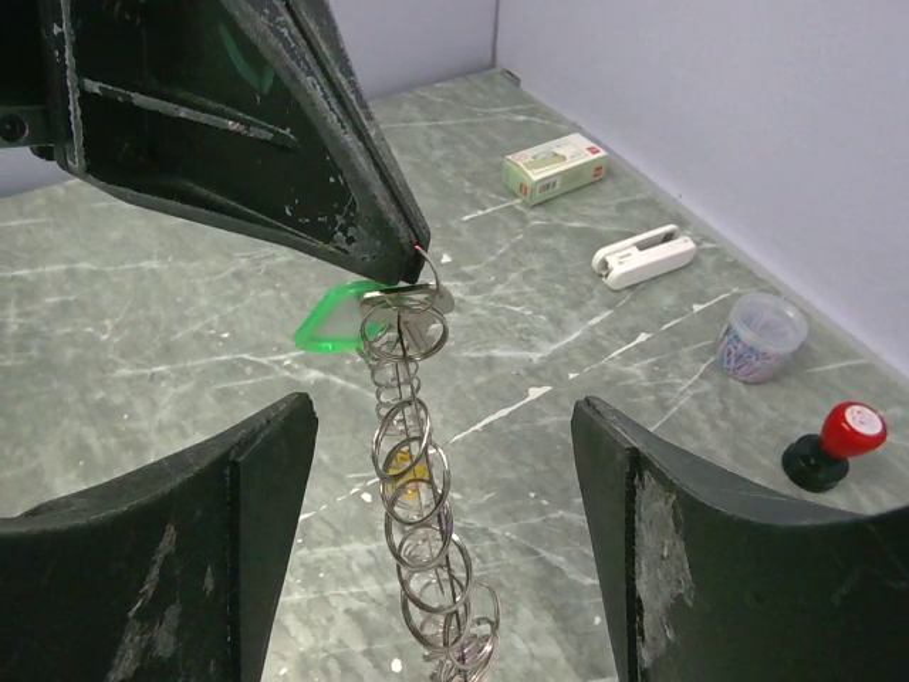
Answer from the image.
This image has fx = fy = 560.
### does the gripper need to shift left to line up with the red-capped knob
No

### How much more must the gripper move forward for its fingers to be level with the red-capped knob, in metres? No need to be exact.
0.11 metres

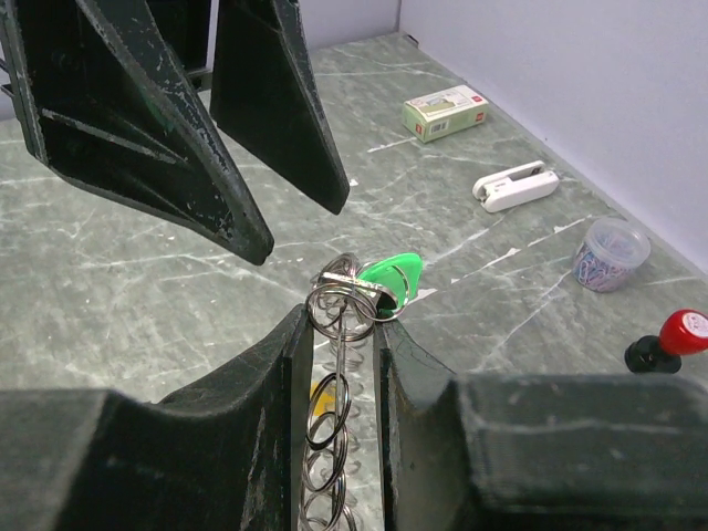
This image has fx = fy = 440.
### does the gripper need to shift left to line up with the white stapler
No

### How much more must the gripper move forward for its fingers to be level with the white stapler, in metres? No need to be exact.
0.31 metres

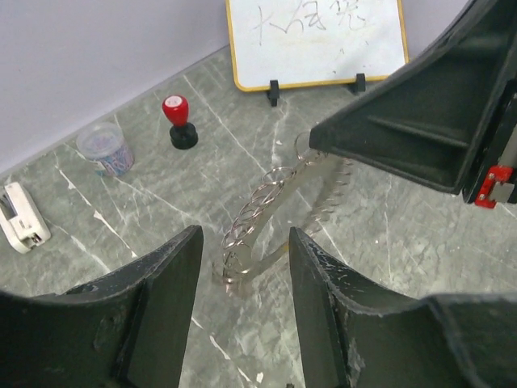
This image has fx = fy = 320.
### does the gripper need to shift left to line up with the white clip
Yes

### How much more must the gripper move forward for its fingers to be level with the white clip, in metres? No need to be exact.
0.13 metres

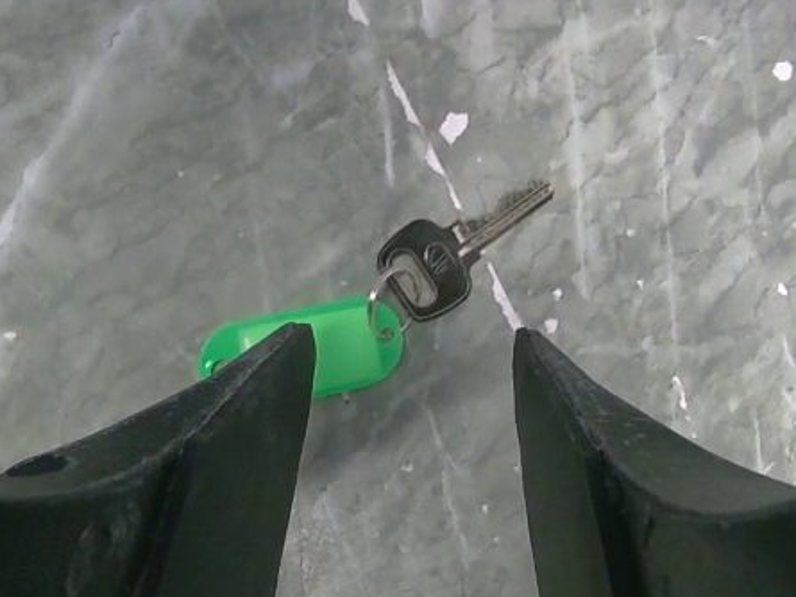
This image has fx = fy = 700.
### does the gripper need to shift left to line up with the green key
Yes

